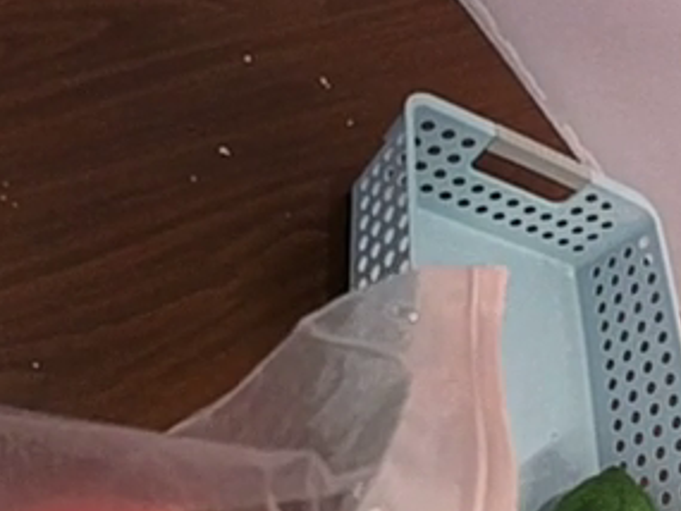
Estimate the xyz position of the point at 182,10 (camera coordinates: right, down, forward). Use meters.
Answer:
(-0.106, -0.165, 0.520)

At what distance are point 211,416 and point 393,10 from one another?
15.73 inches

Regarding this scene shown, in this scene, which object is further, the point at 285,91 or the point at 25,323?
the point at 285,91

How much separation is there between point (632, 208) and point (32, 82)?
39.5cm

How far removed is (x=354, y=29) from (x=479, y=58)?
12.9 cm

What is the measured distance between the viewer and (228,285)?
43.2cm

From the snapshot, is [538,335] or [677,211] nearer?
[538,335]

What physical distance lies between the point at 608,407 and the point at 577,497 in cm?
9.9

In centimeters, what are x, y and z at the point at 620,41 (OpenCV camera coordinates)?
(24.5, -18.9, 66.2)

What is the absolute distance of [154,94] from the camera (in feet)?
1.553

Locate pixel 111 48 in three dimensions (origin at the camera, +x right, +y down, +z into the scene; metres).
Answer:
(-0.142, -0.128, 0.473)

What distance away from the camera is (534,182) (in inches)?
23.70

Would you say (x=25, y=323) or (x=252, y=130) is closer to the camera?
(x=25, y=323)

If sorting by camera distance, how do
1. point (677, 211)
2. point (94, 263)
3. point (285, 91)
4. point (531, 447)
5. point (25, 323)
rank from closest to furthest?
point (25, 323), point (94, 263), point (531, 447), point (285, 91), point (677, 211)

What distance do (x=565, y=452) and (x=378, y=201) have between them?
0.656 ft

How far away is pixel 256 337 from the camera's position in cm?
42.5

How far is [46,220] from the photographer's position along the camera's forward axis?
0.395 meters

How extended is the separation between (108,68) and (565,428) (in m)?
0.366

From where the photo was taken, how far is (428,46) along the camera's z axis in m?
0.645

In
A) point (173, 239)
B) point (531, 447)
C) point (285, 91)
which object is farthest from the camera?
point (285, 91)

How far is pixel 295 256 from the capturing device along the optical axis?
0.465 metres

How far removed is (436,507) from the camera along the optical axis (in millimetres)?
88

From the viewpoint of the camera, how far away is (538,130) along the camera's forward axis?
2.176 feet
